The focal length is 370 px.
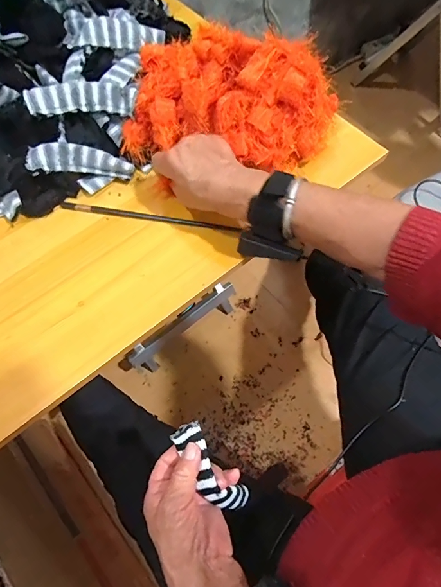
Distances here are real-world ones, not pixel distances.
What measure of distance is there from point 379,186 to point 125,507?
3.216 ft

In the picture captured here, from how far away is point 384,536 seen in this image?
11.45 inches

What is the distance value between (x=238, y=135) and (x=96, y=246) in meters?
0.209

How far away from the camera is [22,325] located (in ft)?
1.316

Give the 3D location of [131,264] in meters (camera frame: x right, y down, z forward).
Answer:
(-0.103, -0.033, 0.432)

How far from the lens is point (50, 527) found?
53.3 cm

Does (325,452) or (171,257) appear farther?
(325,452)

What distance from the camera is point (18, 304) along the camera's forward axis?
1.354ft

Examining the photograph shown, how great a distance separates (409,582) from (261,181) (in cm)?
33.7

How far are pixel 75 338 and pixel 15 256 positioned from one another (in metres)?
0.132

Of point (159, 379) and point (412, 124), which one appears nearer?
point (159, 379)

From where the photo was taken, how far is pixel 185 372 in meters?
0.859

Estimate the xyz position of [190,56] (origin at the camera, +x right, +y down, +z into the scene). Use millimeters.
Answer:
(-35, -274, 431)

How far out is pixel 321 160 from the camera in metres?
0.512

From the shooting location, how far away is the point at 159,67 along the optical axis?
1.438 ft

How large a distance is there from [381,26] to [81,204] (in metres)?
1.264

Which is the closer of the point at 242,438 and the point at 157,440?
the point at 157,440

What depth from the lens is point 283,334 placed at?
89.2 centimetres

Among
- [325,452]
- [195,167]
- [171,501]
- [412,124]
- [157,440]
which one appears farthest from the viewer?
[412,124]

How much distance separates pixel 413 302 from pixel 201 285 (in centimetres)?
21.1

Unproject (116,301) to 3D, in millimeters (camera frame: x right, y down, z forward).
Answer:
(-117, 9, 421)

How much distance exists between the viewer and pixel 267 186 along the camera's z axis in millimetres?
354

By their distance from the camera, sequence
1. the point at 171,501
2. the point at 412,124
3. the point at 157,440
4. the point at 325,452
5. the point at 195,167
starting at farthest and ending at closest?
the point at 412,124
the point at 325,452
the point at 157,440
the point at 195,167
the point at 171,501
